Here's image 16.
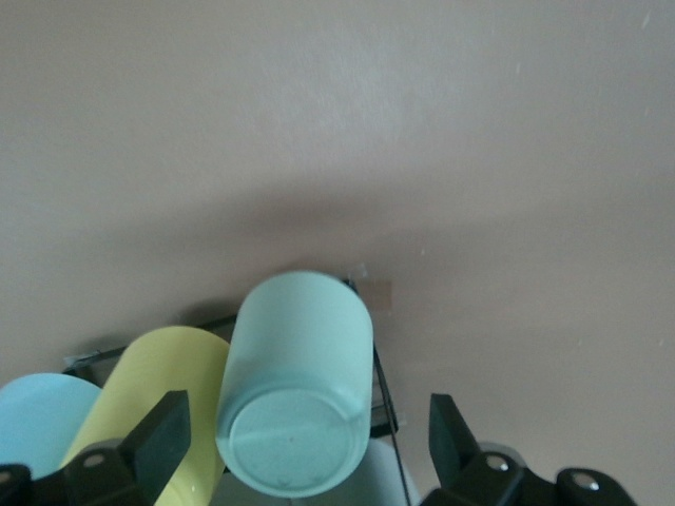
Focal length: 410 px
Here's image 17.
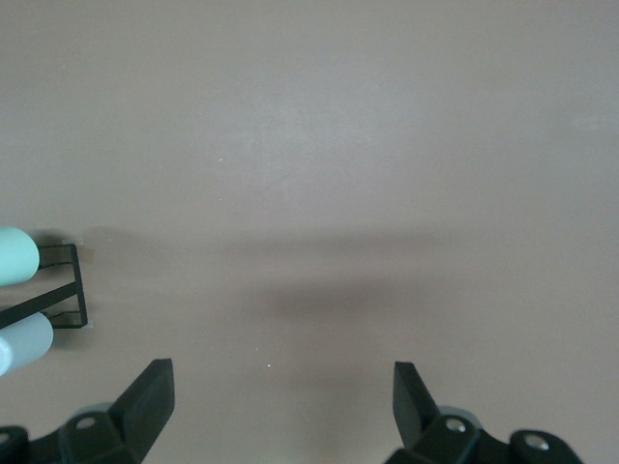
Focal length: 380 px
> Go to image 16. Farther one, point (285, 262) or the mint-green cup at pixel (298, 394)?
Farther: point (285, 262)
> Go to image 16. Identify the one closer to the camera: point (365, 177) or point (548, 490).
Should be point (548, 490).
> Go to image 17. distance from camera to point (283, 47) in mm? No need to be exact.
Maybe 526 mm.
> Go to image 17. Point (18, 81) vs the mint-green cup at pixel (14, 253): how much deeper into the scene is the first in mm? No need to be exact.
About 77 mm.
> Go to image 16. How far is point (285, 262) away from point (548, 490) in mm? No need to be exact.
That's roughly 225 mm.
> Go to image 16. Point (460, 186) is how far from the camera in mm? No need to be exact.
292 mm from the camera.
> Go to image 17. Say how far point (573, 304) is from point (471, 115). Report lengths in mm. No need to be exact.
Just about 337 mm.
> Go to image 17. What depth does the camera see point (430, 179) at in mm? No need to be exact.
Around 552 mm.
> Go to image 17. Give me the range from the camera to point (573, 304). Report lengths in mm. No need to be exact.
580 mm or so.
